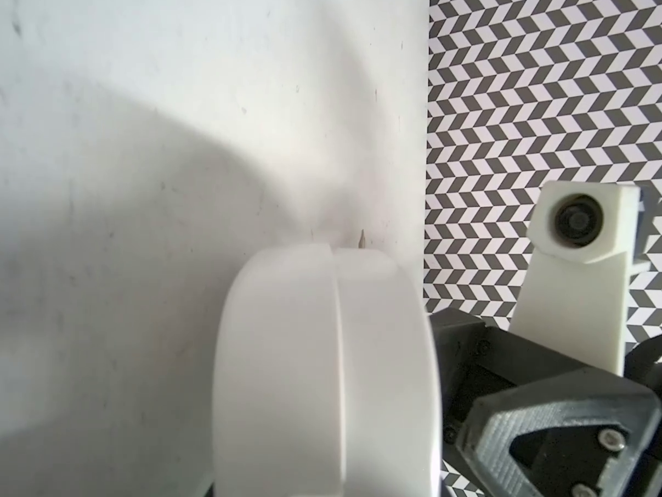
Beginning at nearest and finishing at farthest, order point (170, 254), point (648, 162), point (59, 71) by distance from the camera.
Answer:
1. point (59, 71)
2. point (170, 254)
3. point (648, 162)

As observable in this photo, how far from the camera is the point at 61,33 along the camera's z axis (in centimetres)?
6.2

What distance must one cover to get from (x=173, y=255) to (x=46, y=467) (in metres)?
0.048

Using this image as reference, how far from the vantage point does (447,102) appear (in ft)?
2.210

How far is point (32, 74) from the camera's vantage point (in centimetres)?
5.7

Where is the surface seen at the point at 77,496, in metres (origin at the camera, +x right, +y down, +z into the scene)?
(-0.052, 0.047, 0.067)

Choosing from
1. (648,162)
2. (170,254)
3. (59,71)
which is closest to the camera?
(59,71)

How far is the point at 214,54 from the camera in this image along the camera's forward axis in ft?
0.346

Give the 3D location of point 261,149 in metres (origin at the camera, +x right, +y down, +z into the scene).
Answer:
(-0.026, -0.034, 0.134)

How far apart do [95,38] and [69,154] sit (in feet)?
0.076

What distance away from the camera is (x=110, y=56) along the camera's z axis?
72mm

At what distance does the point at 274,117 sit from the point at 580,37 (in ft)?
2.160

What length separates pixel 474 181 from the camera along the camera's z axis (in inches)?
26.21

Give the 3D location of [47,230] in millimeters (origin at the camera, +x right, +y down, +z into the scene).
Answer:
(-51, -3, 60)

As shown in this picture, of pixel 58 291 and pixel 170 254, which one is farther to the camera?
pixel 170 254

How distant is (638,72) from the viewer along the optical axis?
59.7 cm

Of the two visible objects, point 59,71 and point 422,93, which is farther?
point 422,93

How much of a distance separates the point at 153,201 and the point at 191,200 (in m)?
0.013

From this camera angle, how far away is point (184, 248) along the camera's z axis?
0.306 ft

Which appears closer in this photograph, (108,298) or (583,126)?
(108,298)

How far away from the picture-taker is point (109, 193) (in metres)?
0.072

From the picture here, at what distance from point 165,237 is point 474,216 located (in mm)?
644

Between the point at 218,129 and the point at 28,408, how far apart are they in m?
0.080
